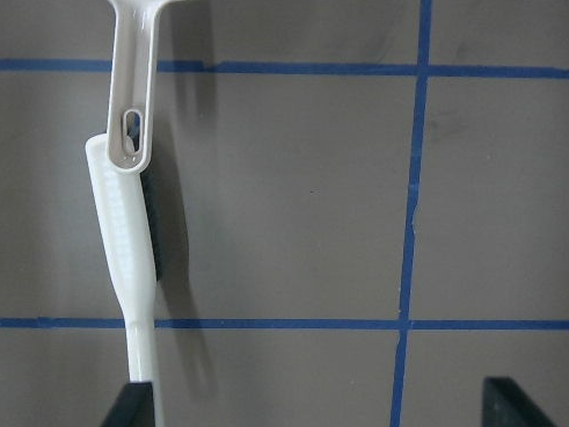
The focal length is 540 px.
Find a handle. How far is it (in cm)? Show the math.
Pixel: (136, 34)
Edges: (129, 172), (137, 5)
Size in the image = √((137 − 129)² + (172 − 5)²) = 167 px
Physical size ≈ 12.0 cm
Distance from the camera = focal length × physical size ÷ size in the image = 540 × 12.0 ÷ 167 = 38.8 cm
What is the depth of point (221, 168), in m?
0.477
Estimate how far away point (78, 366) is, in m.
0.515
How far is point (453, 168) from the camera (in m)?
0.482
